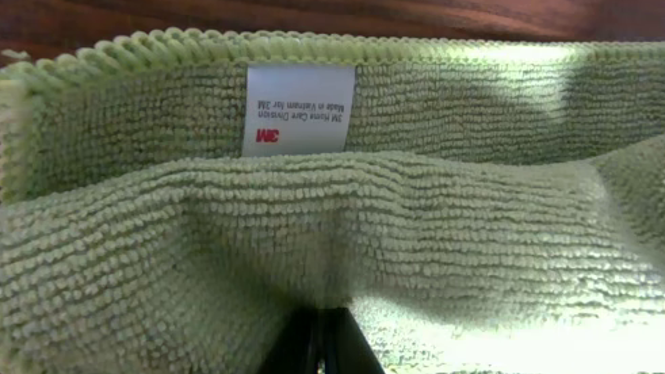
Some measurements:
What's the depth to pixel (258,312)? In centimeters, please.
8.2 centimeters
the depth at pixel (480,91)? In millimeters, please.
96 millimeters
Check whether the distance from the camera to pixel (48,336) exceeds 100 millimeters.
Nope
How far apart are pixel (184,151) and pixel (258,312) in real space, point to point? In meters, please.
0.032 meters
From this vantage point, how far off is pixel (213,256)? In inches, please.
3.0 inches
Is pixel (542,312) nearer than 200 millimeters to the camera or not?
Yep
